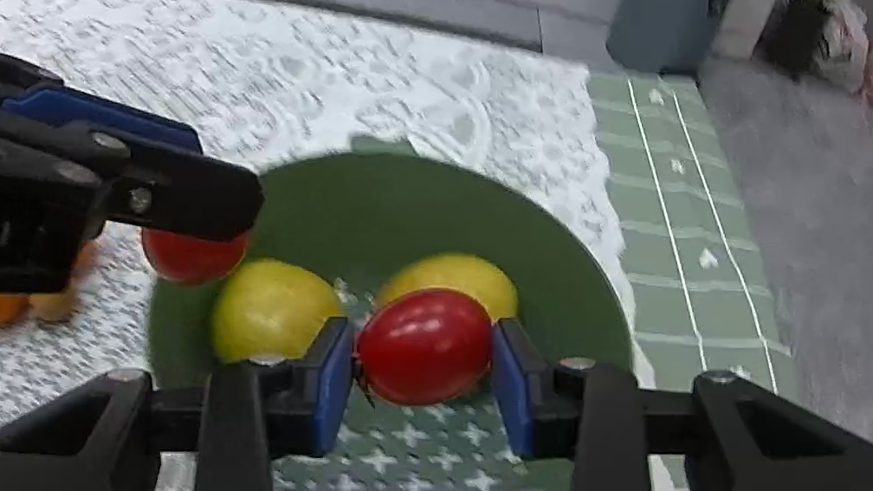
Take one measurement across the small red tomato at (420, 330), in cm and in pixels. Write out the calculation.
Physical size ≈ 2.7 cm
Edge pixels: (410, 292), (441, 401)
Size in pixels = √((441 - 410)² + (401 - 292)²) = 113 px
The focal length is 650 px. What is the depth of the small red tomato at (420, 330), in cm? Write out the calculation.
Distance = focal length · physical size / size in pixels = 650 · 2.7 / 113 = 15.5 cm
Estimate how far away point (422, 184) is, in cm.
32.5
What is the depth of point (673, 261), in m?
0.419
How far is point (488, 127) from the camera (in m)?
0.494
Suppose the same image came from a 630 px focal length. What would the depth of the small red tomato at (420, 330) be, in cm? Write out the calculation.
Distance = focal length · physical size / size in pixels = 630 · 2.7 / 113 = 15.1 cm
